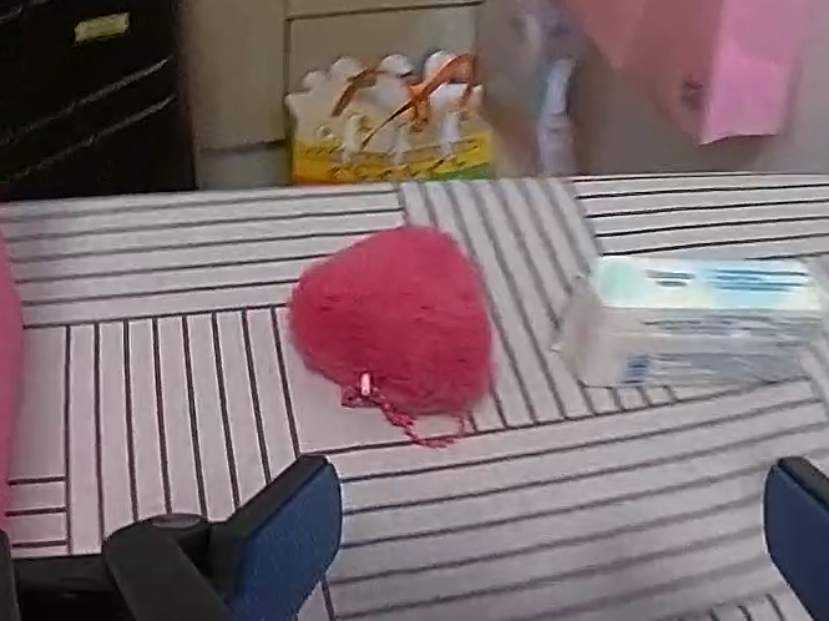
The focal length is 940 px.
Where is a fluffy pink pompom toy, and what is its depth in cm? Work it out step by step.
Pixel: (389, 316)
Opposite edges: (352, 245), (443, 414)
Size in the image = sqrt((443 - 352)^2 + (414 - 245)^2) = 192 px
Physical size: about 5.9 cm
Distance = focal length * physical size / size in the image = 940 * 5.9 / 192 = 28.9 cm
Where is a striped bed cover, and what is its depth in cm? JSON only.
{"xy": [569, 569], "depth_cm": 25.8}
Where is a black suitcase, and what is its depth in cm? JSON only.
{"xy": [70, 24], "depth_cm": 71.2}
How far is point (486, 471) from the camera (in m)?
0.278
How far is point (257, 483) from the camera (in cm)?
25.8
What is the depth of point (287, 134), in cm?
114.0
